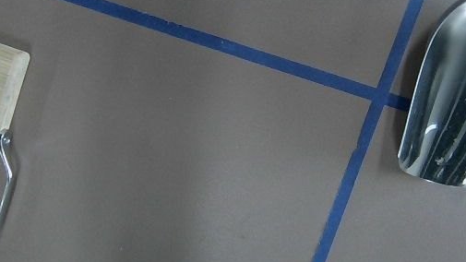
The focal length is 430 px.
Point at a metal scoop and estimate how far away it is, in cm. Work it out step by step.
Position in the image: (462, 92)
Endpoints: (456, 3), (456, 185)
Size in the image = 185 - 3 = 182 px
Physical size ≈ 13.0 cm
Depth = focal length × physical size / size in the image = 430 × 13.0 / 182 = 30.7 cm
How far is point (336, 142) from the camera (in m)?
0.326
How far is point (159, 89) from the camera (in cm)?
32.7
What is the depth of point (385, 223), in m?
0.331
